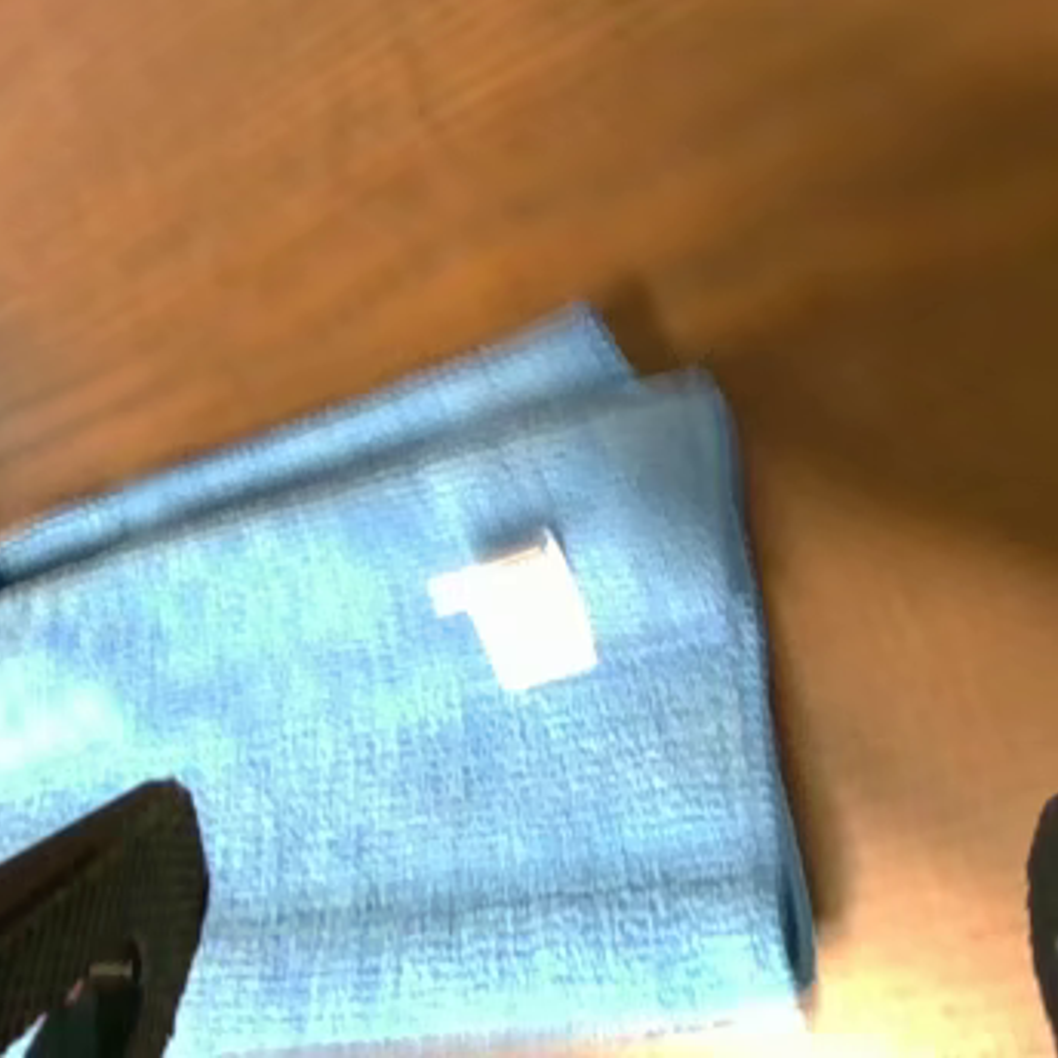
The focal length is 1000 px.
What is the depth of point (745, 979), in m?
0.171
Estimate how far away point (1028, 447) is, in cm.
16.7
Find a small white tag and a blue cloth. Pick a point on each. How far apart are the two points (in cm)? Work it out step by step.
Small white tag: at (515, 592), depth ~ 18.9 cm
Blue cloth: at (502, 856), depth ~ 19.7 cm
Gap in the image plane ~ 5.3 cm
Depth gap = 19.7 - 18.9 = 0.8 cm
Distance = sqrt(gap in the image plane**2 + depth gap**2) = sqrt(5.3**2 + 0.8**2) = 5.4 cm
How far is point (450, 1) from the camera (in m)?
0.222
